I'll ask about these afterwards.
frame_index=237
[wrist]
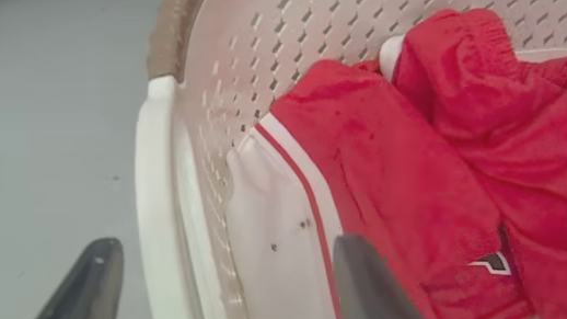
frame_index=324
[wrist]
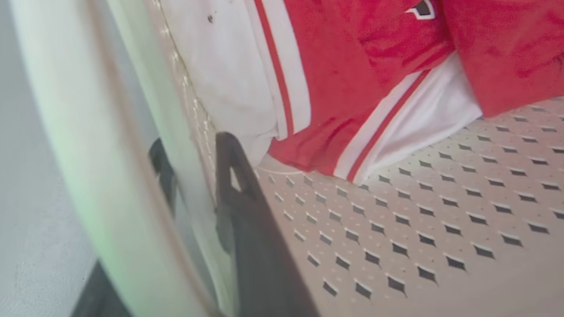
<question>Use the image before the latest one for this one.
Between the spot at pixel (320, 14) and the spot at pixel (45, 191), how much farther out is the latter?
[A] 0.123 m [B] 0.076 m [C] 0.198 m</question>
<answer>B</answer>
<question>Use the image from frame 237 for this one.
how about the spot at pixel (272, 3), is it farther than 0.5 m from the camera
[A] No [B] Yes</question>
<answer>A</answer>
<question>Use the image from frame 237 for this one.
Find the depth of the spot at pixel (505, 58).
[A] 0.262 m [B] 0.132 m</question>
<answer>A</answer>
